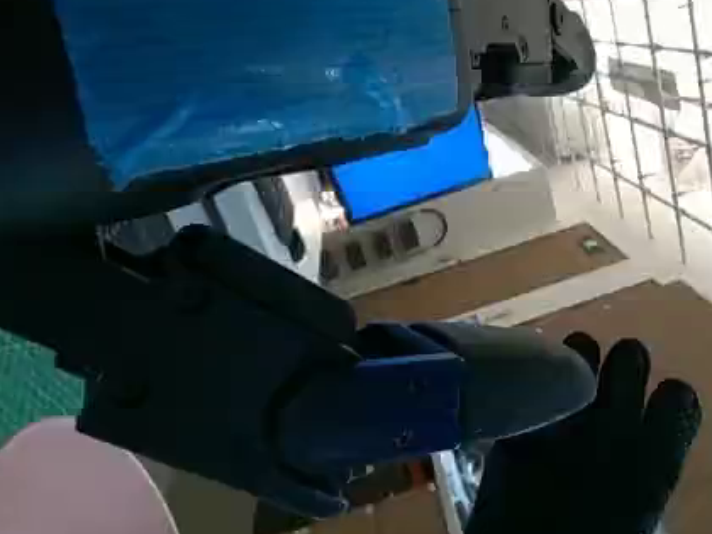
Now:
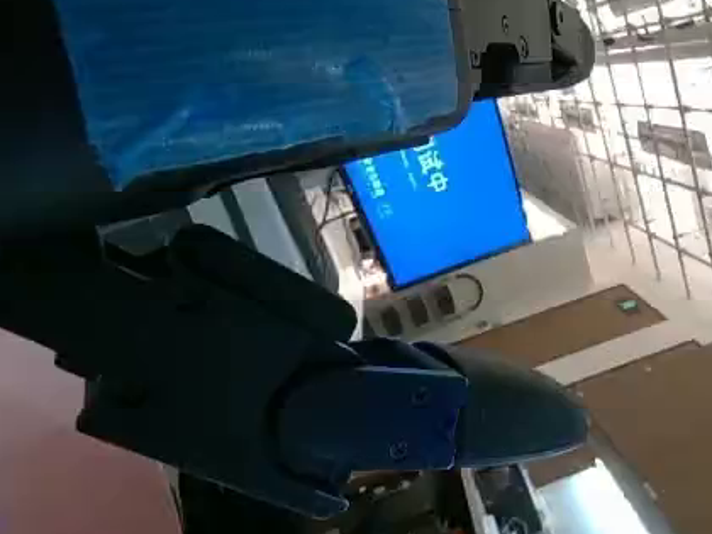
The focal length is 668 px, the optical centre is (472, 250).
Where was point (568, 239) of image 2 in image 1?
[533, 176]
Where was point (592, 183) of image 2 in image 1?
[560, 120]
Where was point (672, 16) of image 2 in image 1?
out of view
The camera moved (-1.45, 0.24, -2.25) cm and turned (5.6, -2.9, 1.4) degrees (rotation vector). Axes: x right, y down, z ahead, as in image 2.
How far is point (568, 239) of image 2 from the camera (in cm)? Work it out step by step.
In image 1: (533, 176)
Lens distortion: small
Without the rotation = (533, 176) rotated by (-5.6, 2.9, -1.4) degrees = (566, 239)
Shift in x = 566 − 568 = -2 px, too small to triangulate
Estimated depth ≈ 516.0 cm
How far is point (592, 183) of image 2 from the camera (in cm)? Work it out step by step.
In image 1: (560, 120)
Lens distortion: small
Without the rotation = (560, 120) rotated by (-5.6, 2.9, -1.4) degrees = (591, 183)
Shift in x = 591 − 592 = -1 px, too small to triangulate
Estimated depth ≈ 582.9 cm
